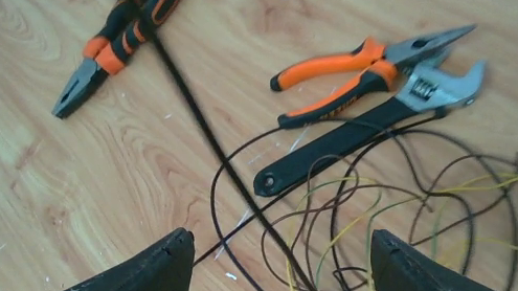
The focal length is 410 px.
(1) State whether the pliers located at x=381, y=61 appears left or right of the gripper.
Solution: right
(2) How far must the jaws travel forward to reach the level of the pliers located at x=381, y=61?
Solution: 0.189 m
